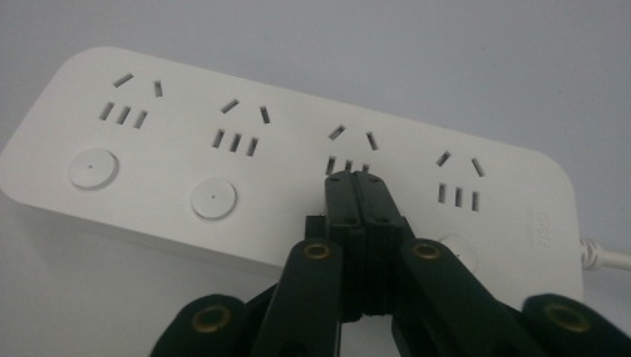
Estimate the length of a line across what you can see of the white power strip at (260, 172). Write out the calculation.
Actual size ≈ 20.0 cm
Opposite edges: (27, 116), (580, 250)
Size in pixels = √((580 − 27)² + (250 − 116)²) = 569 px
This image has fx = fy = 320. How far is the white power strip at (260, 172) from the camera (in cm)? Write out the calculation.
Distance = focal length × actual size ÷ size in pixels = 320 × 20.0 ÷ 569 = 11.2 cm
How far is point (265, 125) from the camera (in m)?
0.121
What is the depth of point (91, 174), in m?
0.106
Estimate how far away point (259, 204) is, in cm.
10.9
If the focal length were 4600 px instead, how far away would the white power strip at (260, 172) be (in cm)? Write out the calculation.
Distance = focal length × actual size ÷ size in pixels = 4600 × 20.0 ÷ 569 = 161.7 cm
